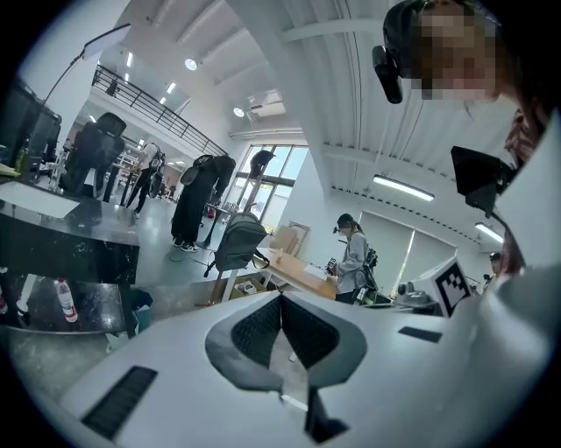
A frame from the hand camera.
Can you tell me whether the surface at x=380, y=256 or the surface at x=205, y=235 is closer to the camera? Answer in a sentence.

For the surface at x=380, y=256 versus the surface at x=205, y=235, closer to the camera is the surface at x=205, y=235.

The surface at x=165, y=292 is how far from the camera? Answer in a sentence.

Looking through the camera, the surface at x=165, y=292 is about 0.82 metres away.

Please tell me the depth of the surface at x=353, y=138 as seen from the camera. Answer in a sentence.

The image puts the surface at x=353, y=138 at a depth of 1.82 metres.

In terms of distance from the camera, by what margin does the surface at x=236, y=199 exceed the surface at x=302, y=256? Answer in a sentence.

The extra depth of the surface at x=236, y=199 over the surface at x=302, y=256 is 1.70 metres.

